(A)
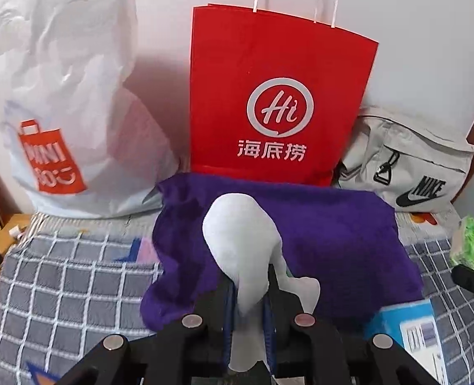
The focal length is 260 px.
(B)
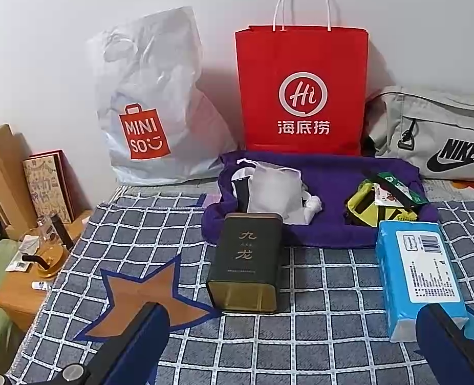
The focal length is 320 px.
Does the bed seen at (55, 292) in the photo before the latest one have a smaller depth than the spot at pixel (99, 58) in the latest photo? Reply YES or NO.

YES

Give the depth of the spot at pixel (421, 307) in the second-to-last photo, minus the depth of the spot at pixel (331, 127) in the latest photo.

-33.7 centimetres

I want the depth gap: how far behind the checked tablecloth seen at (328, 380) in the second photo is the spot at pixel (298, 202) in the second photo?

20.8 centimetres

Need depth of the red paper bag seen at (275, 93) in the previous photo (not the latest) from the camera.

29.1 centimetres

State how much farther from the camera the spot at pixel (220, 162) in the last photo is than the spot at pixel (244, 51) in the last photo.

8.9 centimetres

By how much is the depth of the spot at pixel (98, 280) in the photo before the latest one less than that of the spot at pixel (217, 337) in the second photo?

7.3 centimetres

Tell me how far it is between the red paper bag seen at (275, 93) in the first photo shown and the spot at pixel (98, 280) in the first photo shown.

31.6 centimetres

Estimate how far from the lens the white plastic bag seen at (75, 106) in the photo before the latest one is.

19.7 centimetres

